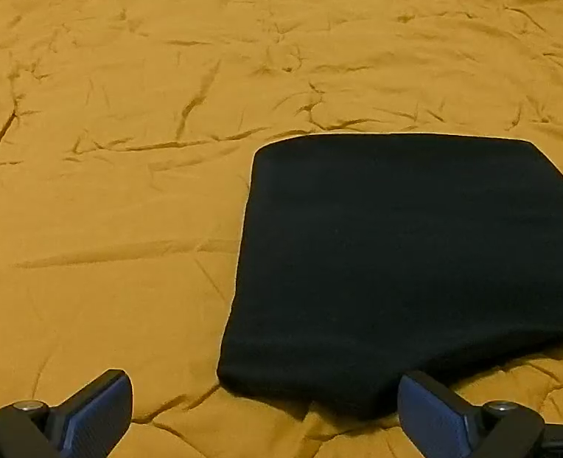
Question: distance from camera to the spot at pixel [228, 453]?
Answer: Approximately 208 mm

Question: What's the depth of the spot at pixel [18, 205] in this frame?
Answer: Approximately 388 mm

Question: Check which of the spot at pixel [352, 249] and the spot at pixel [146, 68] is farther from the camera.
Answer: The spot at pixel [146, 68]

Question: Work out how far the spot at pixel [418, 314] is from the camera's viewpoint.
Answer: Approximately 260 mm

